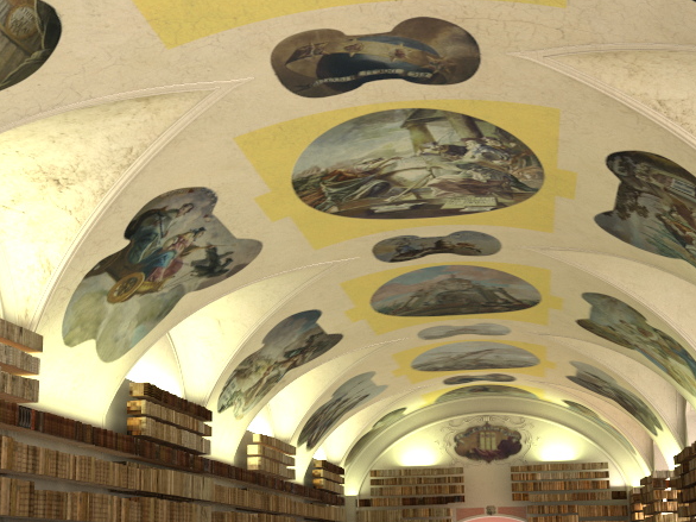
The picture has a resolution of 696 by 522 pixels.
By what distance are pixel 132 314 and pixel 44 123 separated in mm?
5084

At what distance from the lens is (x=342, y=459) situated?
37.1 metres

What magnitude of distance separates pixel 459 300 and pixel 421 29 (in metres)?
13.0

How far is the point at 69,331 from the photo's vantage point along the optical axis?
1548 cm

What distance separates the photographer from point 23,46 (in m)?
10.5

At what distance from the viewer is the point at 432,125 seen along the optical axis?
14.4m

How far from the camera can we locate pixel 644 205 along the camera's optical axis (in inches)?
605

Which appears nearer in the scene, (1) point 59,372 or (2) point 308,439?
(1) point 59,372

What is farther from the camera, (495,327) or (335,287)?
(495,327)

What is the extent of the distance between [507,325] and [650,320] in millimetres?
5951

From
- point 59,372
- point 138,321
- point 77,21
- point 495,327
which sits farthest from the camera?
point 495,327

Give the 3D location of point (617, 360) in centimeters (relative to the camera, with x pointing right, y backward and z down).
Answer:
(703, -2738, 261)

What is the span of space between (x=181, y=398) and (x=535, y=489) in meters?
20.1

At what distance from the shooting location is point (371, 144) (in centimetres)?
1502

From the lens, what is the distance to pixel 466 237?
19.4m

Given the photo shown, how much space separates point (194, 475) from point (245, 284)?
5.22m

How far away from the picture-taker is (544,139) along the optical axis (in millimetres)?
14360

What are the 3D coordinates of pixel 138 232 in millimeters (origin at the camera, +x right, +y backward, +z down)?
(-2995, -15099, -402)

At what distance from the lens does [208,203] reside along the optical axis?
15500mm

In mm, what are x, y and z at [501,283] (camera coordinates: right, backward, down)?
(3285, -22490, 488)

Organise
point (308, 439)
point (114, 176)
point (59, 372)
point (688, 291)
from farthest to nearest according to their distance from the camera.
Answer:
point (308, 439) > point (688, 291) > point (59, 372) > point (114, 176)

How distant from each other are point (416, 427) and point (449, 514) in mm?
3530

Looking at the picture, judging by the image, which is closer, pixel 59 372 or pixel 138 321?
pixel 59 372
